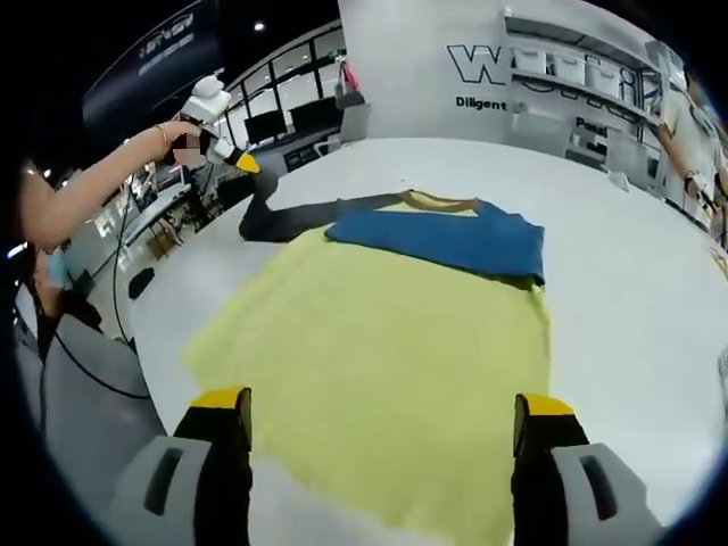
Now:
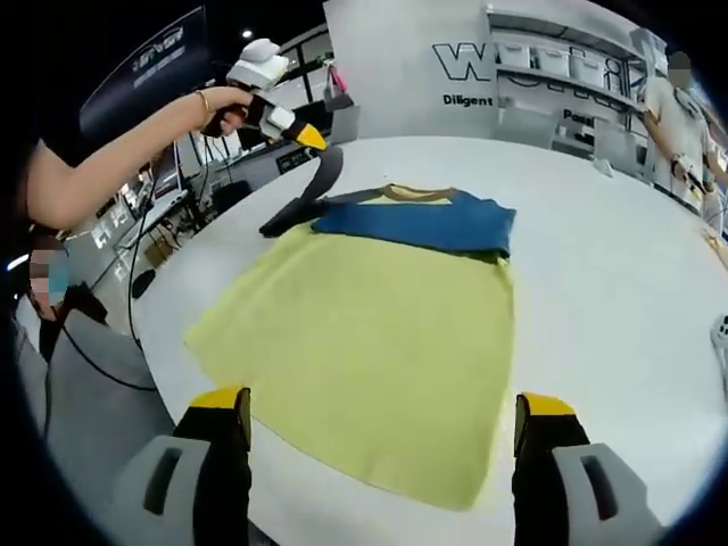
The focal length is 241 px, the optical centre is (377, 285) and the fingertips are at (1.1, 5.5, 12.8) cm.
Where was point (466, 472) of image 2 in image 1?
[498, 510]
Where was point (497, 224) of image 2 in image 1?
[528, 244]
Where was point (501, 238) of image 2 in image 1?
[534, 262]
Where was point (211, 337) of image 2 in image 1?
[211, 352]
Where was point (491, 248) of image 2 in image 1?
[525, 274]
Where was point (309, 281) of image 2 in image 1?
[322, 293]
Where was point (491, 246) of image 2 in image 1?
[525, 271]
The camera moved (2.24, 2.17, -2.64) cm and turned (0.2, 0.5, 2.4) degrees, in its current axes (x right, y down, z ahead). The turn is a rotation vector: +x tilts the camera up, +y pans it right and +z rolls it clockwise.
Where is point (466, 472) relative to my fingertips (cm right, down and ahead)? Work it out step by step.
Match in image 1: (498, 510)
Lens distortion: too large to triangulate
Depth by eye: about 11.3 cm
Right of the camera: about 5.8 cm
Down from the camera: about 12.2 cm
Offset = (right, down, depth) - fingertips = (5.8, 12.2, 11.3) - (1.1, 5.5, 12.8) = (4.7, 6.7, -1.5) cm
Between the fingers? no
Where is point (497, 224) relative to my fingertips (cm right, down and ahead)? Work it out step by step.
Match in image 1: (528, 244)
Lens distortion: too large to triangulate
Depth by eye: about 28.7 cm
Right of the camera: about 16.2 cm
Down from the camera: about -8.1 cm
Offset = (right, down, depth) - fingertips = (16.2, -8.1, 28.7) - (1.1, 5.5, 12.8) = (15.1, -13.6, 15.9) cm
Between the fingers? no
